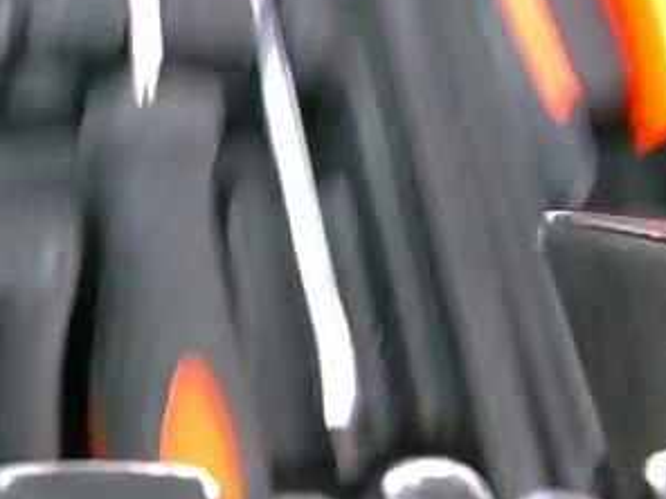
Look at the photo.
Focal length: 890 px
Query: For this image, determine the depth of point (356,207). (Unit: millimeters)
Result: 154 mm.
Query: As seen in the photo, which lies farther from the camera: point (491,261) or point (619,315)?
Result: Point (491,261).
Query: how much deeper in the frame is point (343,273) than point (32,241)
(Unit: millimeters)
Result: 22 mm.
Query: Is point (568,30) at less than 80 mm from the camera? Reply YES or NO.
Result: NO.
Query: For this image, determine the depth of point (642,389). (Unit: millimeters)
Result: 92 mm.
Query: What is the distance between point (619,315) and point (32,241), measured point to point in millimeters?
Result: 80 mm.
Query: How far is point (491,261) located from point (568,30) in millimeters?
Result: 59 mm.
